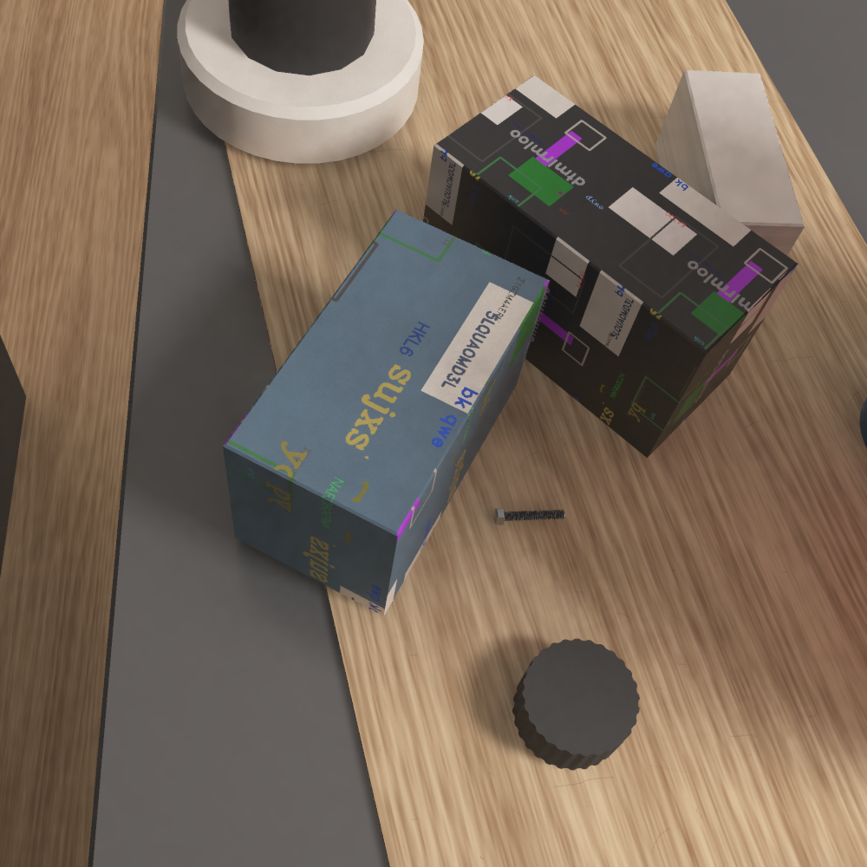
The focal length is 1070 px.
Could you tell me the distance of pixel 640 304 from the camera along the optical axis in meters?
0.39

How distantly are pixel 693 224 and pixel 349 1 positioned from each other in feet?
0.59

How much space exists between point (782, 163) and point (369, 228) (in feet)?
0.60

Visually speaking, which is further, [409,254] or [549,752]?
[409,254]

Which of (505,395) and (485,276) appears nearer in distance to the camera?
(485,276)

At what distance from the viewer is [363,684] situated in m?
0.38

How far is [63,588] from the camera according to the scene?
107.1 cm

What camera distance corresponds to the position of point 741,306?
15.28 inches

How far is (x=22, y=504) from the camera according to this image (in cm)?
111.1

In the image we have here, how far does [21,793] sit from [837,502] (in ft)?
2.67

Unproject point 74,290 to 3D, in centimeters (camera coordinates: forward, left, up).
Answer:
(125.2, 41.9, 16.7)

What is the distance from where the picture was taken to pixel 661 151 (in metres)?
0.53

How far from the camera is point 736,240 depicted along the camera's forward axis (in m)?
0.40

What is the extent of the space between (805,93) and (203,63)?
0.32 meters

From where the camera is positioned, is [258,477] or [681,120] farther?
[681,120]

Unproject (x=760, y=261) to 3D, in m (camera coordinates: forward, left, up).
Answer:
(0.400, -0.122, 0.064)

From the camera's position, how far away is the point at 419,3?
0.57 metres
